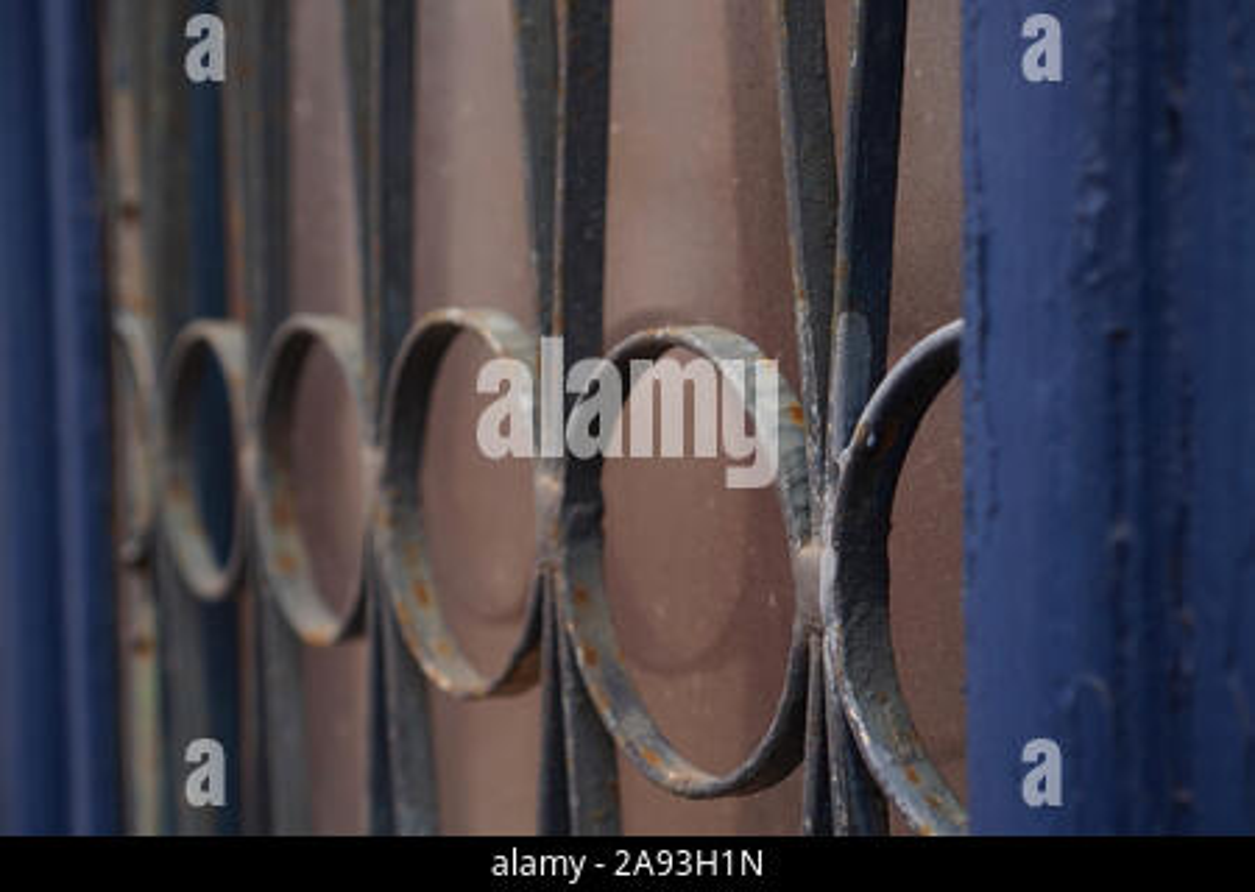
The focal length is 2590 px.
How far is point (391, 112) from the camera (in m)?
0.82
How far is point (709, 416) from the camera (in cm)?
70.8
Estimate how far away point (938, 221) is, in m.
0.63
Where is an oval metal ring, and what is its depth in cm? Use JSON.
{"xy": [874, 586], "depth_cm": 60.8}
